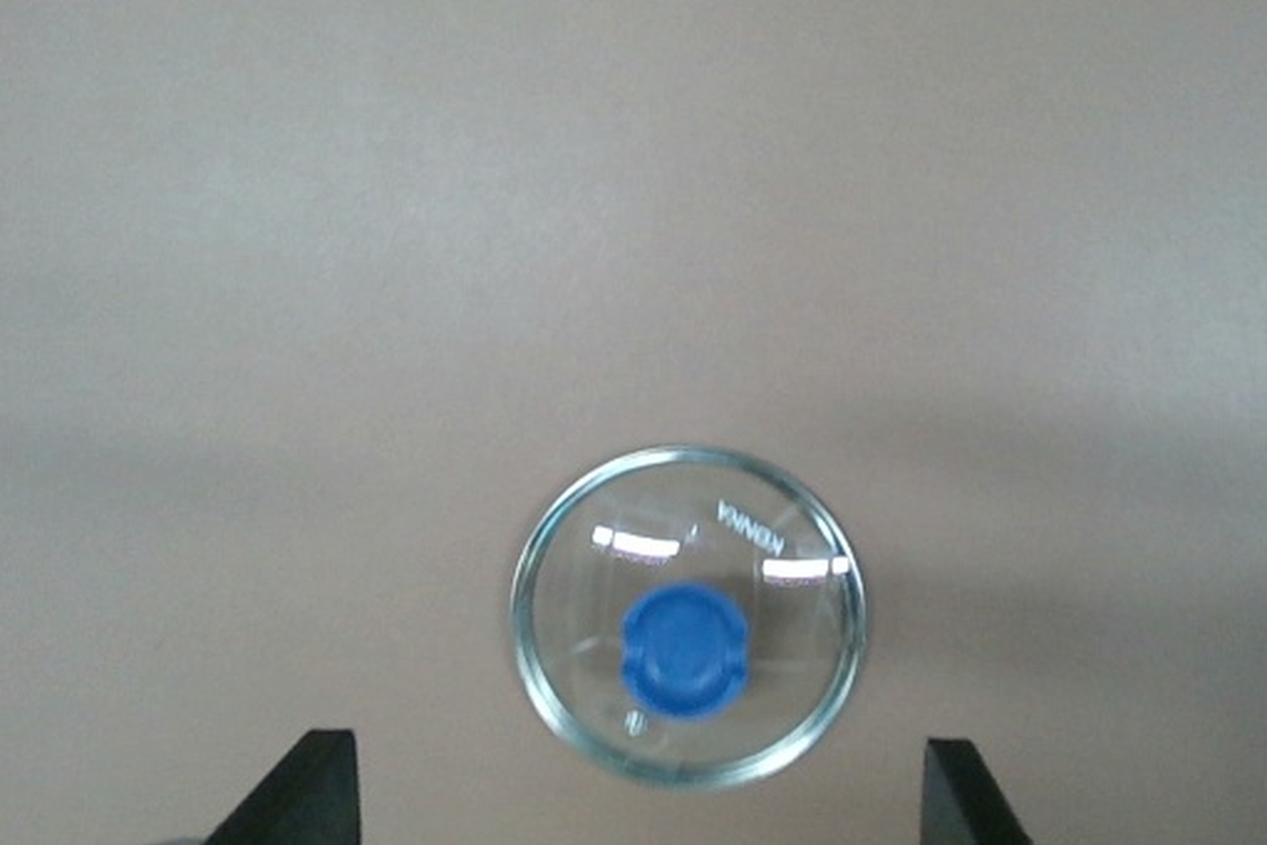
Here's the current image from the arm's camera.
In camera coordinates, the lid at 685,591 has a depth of 42 cm.
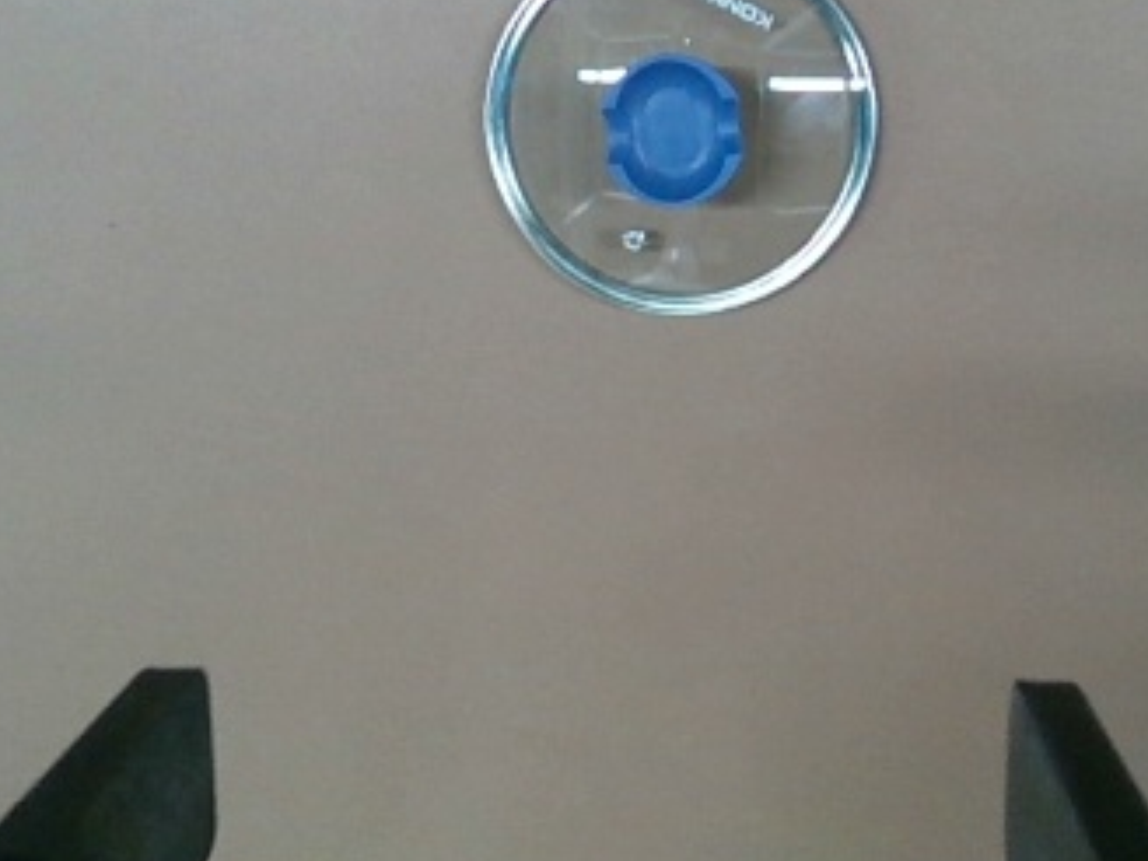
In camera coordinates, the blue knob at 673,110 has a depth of 55 cm.
